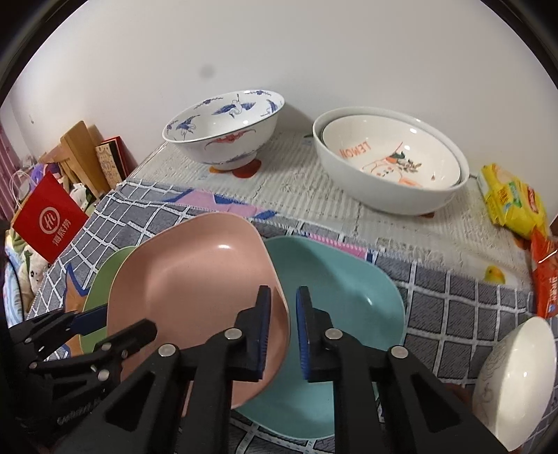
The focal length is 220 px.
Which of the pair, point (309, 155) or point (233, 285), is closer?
point (233, 285)

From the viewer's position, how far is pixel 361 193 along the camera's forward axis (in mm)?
195

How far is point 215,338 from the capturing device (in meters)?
0.07

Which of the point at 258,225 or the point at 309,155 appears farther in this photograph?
the point at 309,155

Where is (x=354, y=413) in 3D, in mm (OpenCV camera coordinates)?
(19, 46, 40)

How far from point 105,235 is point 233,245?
0.766 feet

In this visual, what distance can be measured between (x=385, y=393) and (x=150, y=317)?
0.17 m

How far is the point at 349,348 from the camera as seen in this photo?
0.222ft

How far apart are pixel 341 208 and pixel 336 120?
0.13 meters

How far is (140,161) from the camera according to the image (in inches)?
21.78

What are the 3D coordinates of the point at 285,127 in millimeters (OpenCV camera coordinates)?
(3, -198, 351)

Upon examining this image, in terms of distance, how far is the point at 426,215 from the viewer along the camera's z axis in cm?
21.7

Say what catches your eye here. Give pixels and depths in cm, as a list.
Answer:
- pink plate [195,290]: 14.9 cm

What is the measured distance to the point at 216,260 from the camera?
0.523 ft

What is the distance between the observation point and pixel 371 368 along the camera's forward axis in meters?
0.06

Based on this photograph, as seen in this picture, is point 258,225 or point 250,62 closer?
point 258,225

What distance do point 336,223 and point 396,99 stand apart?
232 millimetres

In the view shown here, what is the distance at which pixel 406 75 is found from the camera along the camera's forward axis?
0.21 meters
